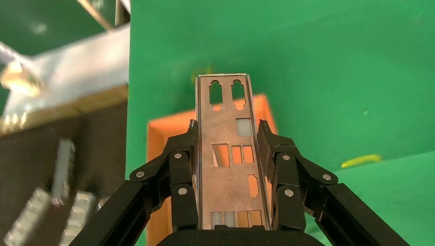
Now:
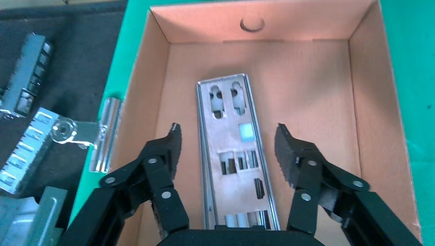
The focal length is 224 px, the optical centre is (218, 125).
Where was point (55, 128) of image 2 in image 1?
hidden
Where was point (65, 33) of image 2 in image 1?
[83, 132]
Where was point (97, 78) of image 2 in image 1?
[114, 161]
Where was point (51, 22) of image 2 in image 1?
[71, 126]
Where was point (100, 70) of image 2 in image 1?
[115, 155]
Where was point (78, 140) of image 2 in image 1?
hidden
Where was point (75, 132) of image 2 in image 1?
hidden
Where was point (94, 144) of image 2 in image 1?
hidden
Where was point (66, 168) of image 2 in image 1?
hidden
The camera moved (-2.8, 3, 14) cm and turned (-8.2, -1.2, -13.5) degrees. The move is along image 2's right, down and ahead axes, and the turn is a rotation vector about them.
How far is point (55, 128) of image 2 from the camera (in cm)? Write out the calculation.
Match in image 1: hidden, so can't triangulate
Depth by eye ~ 22.9 cm
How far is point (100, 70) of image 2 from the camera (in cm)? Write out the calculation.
Match in image 1: (115, 155)
Lens distortion: small
Corrected for the turn = (115, 155) rotated by (8.2, 1.2, 13.5) degrees = (120, 99)
Disparity in y = 99 - 70 = 29 px
Pixels from centre = 99 - 125 = -26 px
Depth = (focal length * move down - pixels from centre * move ahead) / disparity = (224 * 3 - (-26) * 14) / 29 = (672 - (-364)) / 29 = 1036 / 29 = 35.7 cm
